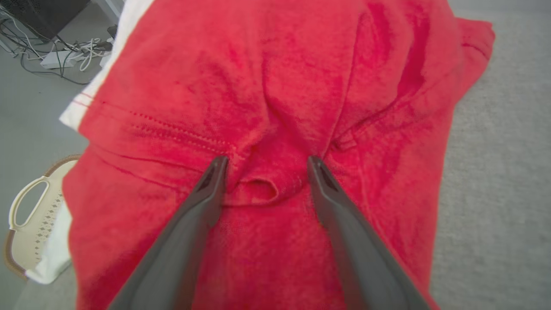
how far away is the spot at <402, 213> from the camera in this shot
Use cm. around 9.5 cm
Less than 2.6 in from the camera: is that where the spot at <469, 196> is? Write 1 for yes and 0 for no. 0
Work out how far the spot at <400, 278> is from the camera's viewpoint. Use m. around 0.055 m
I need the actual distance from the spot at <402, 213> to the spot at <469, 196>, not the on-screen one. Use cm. around 3.5 cm
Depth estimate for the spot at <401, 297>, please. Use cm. around 5.1 cm
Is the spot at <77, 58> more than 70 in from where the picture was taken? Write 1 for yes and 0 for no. 0
